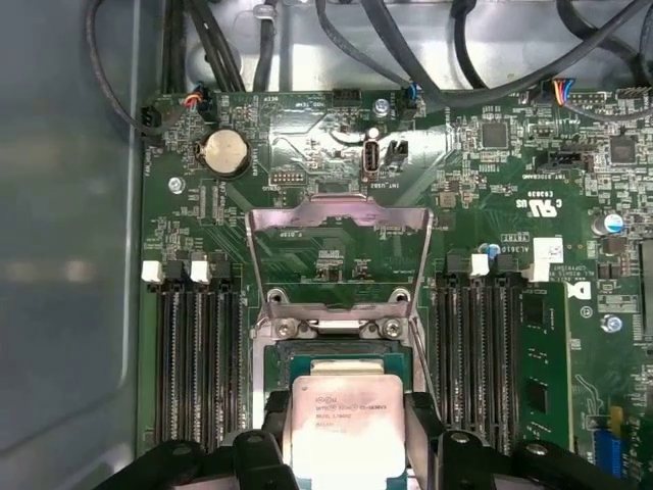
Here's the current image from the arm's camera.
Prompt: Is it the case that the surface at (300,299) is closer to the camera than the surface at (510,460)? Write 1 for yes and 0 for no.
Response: 0

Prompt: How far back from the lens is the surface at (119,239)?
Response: That's 17.3 cm.

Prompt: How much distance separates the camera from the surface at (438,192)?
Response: The surface at (438,192) sits about 18.3 cm away.

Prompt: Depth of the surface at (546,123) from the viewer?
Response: Maybe 18.4 cm.

